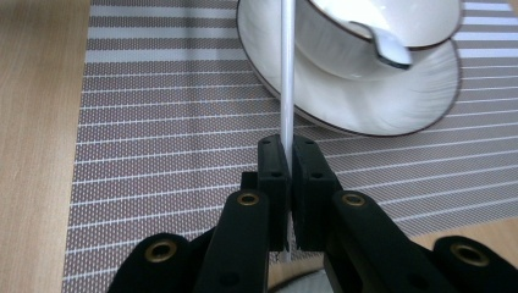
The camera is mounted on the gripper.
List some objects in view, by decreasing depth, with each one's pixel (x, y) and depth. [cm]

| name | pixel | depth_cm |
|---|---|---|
| white plate | [412, 100] | 21.0 |
| gray striped placemat | [174, 109] | 18.5 |
| white bowl | [353, 39] | 14.5 |

